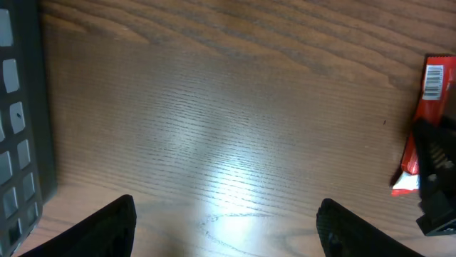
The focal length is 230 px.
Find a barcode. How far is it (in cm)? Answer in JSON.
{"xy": [434, 70], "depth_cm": 22.3}
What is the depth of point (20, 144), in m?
0.206
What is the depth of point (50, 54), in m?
0.230
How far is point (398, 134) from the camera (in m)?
0.251
